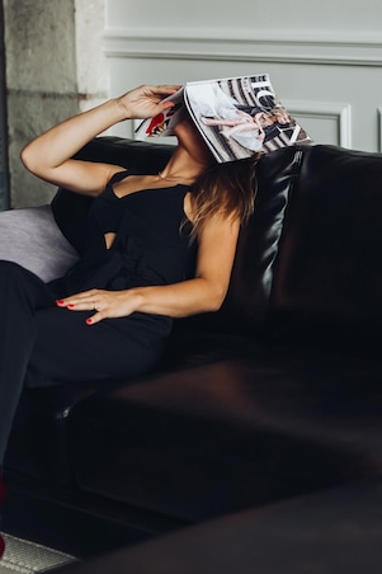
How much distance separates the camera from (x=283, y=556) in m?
1.15

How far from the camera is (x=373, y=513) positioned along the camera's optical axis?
131 cm

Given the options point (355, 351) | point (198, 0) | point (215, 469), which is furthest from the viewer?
point (198, 0)

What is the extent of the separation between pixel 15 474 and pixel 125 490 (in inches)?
12.6

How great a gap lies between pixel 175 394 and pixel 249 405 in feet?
0.52

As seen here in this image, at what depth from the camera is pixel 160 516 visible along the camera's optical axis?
7.37ft

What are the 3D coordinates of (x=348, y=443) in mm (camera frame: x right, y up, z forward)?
(257, -256, 2018)

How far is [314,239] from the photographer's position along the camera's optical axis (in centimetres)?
265

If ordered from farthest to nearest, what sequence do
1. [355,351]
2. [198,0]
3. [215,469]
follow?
[198,0] > [355,351] > [215,469]

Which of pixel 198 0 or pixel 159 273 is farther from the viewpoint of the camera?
pixel 198 0

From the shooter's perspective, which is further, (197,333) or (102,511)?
(197,333)

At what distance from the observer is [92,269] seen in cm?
279

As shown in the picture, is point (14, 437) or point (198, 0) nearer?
point (14, 437)

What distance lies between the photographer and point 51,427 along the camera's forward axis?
2.34m

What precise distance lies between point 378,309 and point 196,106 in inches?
23.9

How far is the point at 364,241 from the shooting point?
256 cm

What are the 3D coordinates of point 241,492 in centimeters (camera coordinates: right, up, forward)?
(9, -35, 210)

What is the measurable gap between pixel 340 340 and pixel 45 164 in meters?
0.86

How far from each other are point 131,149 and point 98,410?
986 mm

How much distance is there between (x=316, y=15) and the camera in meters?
3.87

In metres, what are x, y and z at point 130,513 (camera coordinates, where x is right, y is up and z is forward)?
(-0.11, -0.42, 2.30)

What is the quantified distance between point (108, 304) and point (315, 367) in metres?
0.46

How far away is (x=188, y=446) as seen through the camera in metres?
2.16
